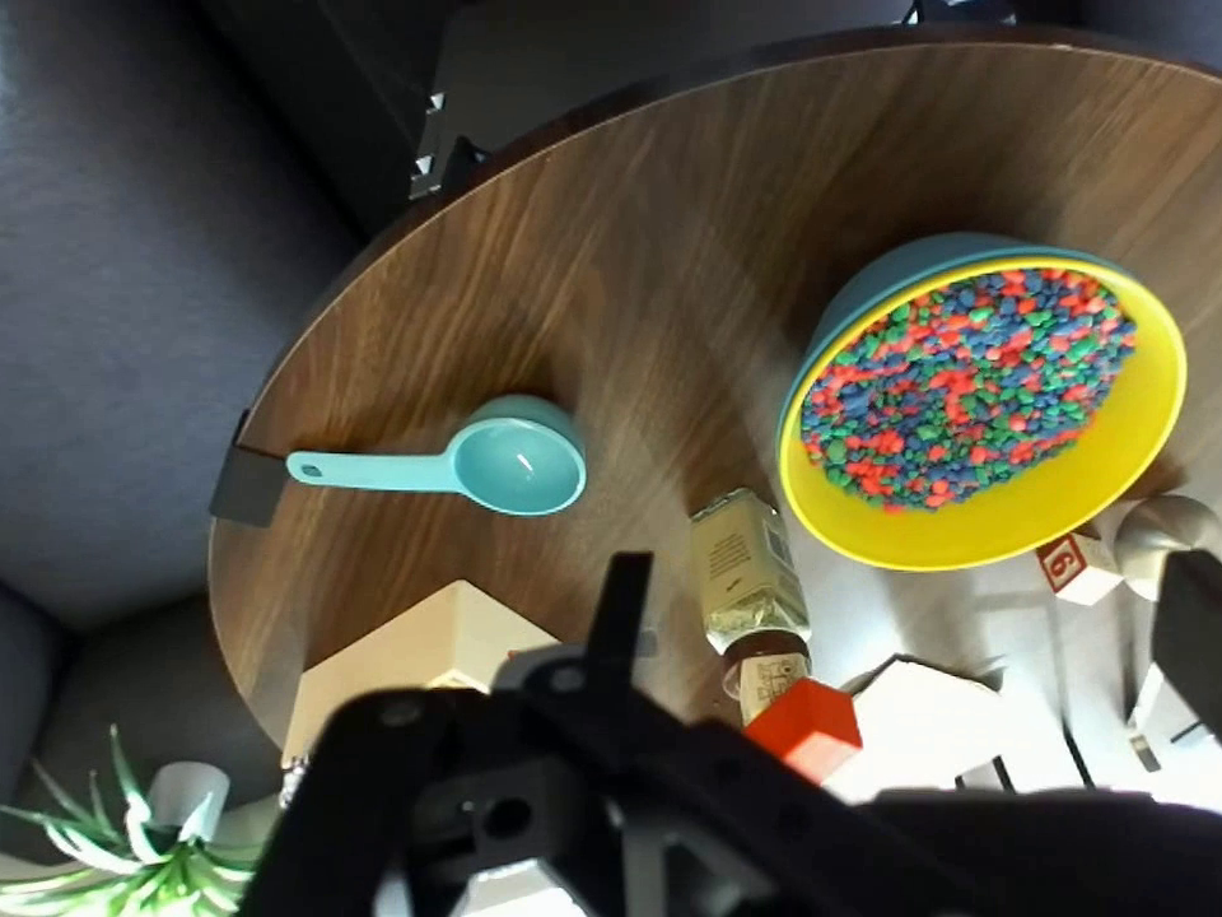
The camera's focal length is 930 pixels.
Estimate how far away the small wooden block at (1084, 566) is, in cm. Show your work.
Real span ~ 4.0 cm
Edge pixels: (1049, 584), (1109, 554)
Span in the image = sqrt((1109 - 1049)**2 + (584 - 554)**2) = 67 px
Distance = focal length * real span / span in the image = 930 * 4.0 / 67 = 55.5 cm
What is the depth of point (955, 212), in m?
0.41
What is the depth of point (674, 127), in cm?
36.4
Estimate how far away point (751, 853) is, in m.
0.08
